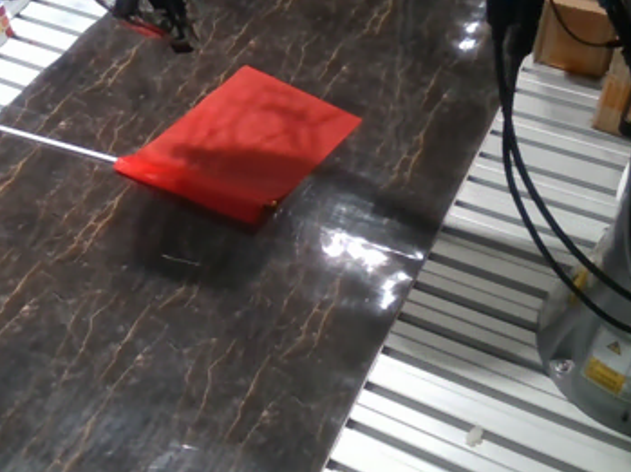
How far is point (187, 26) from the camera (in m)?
0.820
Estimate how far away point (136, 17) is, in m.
0.733
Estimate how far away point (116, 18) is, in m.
0.740
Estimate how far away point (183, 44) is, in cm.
81.7
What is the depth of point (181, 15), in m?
0.810
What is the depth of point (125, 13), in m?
0.732
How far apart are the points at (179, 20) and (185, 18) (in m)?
0.007
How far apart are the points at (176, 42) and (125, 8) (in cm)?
8.5
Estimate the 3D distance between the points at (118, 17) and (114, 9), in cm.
0.7
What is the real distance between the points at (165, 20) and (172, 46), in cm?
4.2
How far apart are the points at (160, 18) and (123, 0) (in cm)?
4.4
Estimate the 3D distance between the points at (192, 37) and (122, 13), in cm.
10.9
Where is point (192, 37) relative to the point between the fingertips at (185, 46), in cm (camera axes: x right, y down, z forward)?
0.8, -0.8, -0.4
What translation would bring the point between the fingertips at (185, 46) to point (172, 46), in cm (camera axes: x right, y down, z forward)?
-1.0, 0.4, -1.8
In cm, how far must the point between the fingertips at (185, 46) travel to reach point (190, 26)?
2.2
